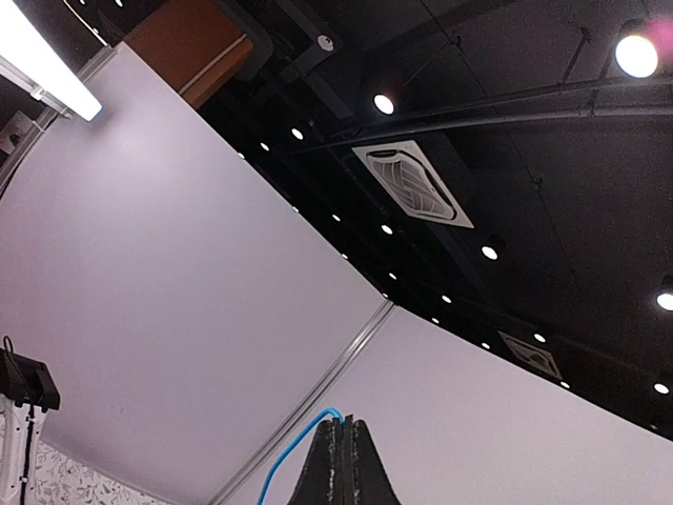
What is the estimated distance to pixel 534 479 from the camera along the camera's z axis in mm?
485

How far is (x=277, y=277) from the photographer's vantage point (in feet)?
3.04

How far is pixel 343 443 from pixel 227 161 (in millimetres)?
829

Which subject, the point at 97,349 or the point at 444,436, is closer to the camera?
the point at 444,436

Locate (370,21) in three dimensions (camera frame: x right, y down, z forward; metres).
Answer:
(0.224, -1.566, 2.112)

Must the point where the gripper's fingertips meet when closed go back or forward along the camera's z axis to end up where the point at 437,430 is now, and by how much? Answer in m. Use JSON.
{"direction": "forward", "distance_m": 0.606}

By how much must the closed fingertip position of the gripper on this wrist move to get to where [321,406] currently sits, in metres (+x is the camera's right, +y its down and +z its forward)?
(-0.051, 0.414, 0.909)

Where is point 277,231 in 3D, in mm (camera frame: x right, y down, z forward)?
(-155, -47, 907)

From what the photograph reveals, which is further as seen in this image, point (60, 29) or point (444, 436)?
point (60, 29)

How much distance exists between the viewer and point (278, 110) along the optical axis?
365.2cm

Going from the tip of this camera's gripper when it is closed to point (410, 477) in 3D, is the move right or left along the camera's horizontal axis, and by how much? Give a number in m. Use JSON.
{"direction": "right", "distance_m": 0.156}

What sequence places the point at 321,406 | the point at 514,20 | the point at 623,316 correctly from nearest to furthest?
the point at 321,406
the point at 514,20
the point at 623,316

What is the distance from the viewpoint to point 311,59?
271.8cm

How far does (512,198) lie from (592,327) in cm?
165.4

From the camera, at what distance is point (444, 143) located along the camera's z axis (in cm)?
255.6

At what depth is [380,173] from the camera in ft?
10.74

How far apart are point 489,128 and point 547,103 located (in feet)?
1.66

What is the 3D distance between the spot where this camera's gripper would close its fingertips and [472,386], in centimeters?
73.3

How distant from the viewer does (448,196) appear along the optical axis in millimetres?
2844

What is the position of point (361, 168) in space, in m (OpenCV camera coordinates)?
(0.233, -0.816, 3.538)

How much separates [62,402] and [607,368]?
4.53 metres

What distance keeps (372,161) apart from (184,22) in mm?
2085

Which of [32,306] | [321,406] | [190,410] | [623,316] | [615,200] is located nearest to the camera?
[32,306]

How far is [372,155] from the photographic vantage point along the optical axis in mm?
3136

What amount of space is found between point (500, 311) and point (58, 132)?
4.18 meters

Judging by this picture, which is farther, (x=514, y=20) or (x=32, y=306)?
(x=514, y=20)

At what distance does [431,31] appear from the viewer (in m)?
1.89
